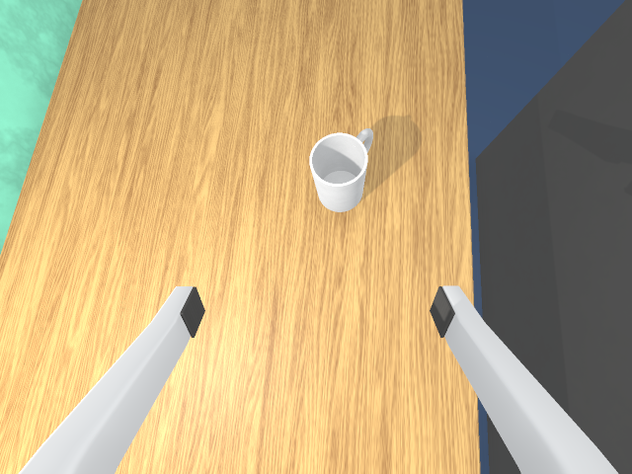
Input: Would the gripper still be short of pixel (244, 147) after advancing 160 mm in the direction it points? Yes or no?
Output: Yes
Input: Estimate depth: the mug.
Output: ~383 mm
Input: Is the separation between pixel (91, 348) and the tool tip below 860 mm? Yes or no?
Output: Yes
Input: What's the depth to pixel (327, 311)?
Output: ~357 mm
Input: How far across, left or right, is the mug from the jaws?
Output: 35 mm right
